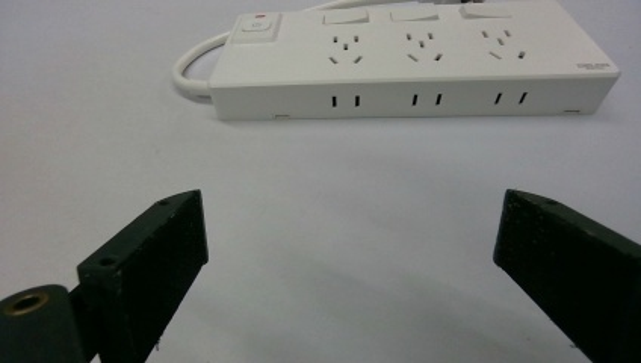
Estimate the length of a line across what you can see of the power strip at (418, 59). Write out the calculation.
True size ~ 20.9 cm
Edges: (218, 63), (606, 57)
Size in pixels = sqrt((606 - 218)**2 + (63 - 57)**2) = 388 px
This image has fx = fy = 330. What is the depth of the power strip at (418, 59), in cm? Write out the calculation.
Depth = focal length * true size / size in pixels = 330 * 20.9 / 388 = 17.8 cm
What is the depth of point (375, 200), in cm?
15.1
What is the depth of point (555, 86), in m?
0.167
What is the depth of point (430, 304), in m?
0.119
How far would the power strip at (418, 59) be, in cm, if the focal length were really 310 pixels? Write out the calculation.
Depth = focal length * true size / size in pixels = 310 * 20.9 / 388 = 16.7 cm
